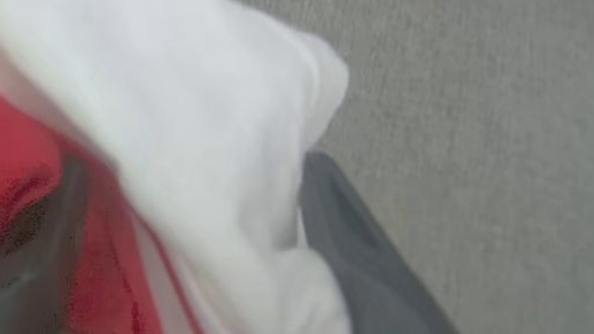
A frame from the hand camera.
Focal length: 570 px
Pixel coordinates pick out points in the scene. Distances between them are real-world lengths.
Please compute the straight-line distance between the spot at 465,44 and the spot at 346,20. Round it. Tell me briefly.
=> 4 centimetres
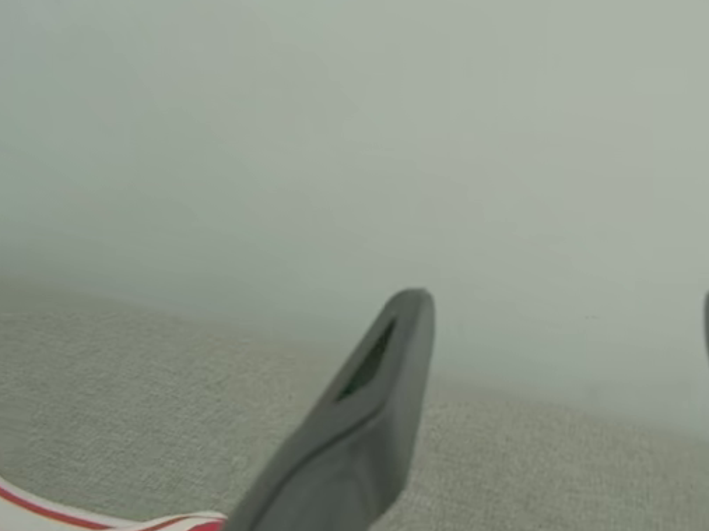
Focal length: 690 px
Please compute the straight-line distance between the pale wall at 565,28 and the spot at 66,53. Round it. Tell me briefly.
=> 43 centimetres
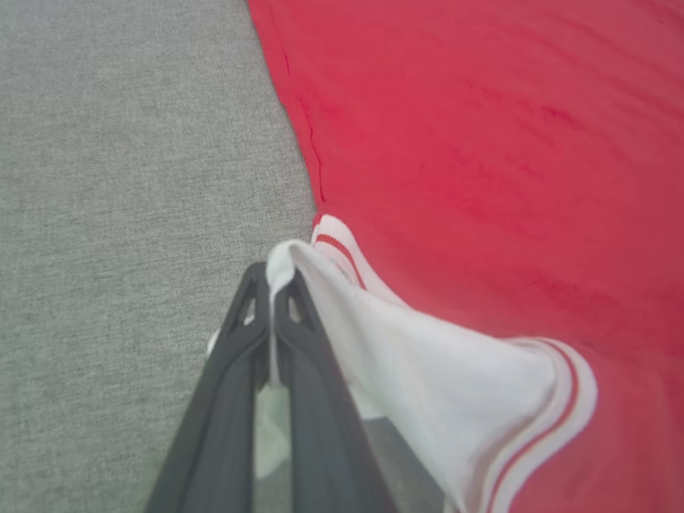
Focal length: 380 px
Please compute the straight-line distance between the spot at 352,89 and the spot at 142,389. Round it. Tell me briefly.
=> 17 centimetres
